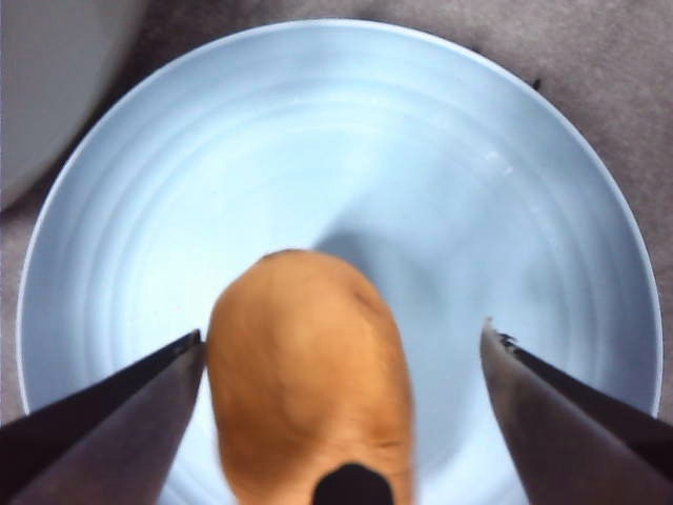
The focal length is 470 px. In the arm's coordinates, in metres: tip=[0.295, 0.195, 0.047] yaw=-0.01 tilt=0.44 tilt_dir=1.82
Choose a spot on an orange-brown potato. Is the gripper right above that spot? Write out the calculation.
Orange-brown potato: at (309, 378)
Spot straight below the gripper: (344, 342)
Offset right in the image: about -0.006 m
Offset up in the image: about -0.005 m
Image right, in the arm's axes = (cos(yaw), sin(yaw)) = (cos(-0.01), sin(-0.01)) = (1.000, -0.010)
Image up, in the arm's axes = (-sin(yaw), cos(yaw)) = (0.010, 1.000)
Move = offset right * image right + offset up * image up = -0.006 * (1.000, -0.010) + (-0.005) * (0.010, 1.000) = (-0.006, -0.005) m
Goal = tip + move = (0.295, 0.195) + (-0.006, -0.005) = (0.289, 0.190) m
Distance to move = sqrt((-0.006)^2 + (-0.005)^2) = 0.008 m
Lined up (within 0.02 m)? 0.008 < 0.02, so yes
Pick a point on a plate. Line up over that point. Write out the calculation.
Plate: at (372, 144)
Spot straight below the gripper: (344, 342)
Offset right in the image: about 0.005 m
Offset up in the image: about 0.064 m
Image right, in the arm's axes = (cos(yaw), sin(yaw)) = (cos(-0.01), sin(-0.01)) = (1.000, -0.010)
Image up, in the arm's axes = (-sin(yaw), cos(yaw)) = (0.010, 1.000)
Move = offset right * image right + offset up * image up = 0.005 * (1.000, -0.010) + 0.064 * (0.010, 1.000) = (0.006, 0.064) m
Goal = tip + move = (0.295, 0.195) + (0.006, 0.064) = (0.301, 0.259) m
Distance to move = sqrt(0.006^2 + 0.064^2) = 0.064 m
Lined up already (within 0.02 m)? 0.064 >= 0.02, so no
